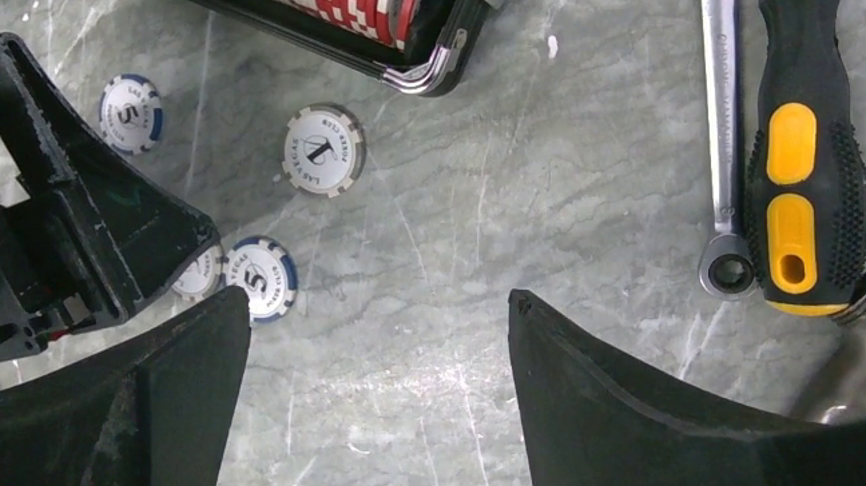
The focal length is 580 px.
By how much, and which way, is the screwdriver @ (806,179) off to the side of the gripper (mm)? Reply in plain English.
The left/right gap between the gripper fingers and the screwdriver @ (806,179) measures 120 millimetres right.
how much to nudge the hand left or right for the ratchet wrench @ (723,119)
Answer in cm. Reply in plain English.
The side offset from the fingertips to the ratchet wrench @ (723,119) works out to 11.2 centimetres right.
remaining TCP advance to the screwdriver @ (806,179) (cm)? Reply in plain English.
The fingertips would come level with the screwdriver @ (806,179) after a forward move of 3.3 centimetres.
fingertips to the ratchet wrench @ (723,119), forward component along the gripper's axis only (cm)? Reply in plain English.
The approach-axis offset between the TCP and the ratchet wrench @ (723,119) is 6.7 centimetres.
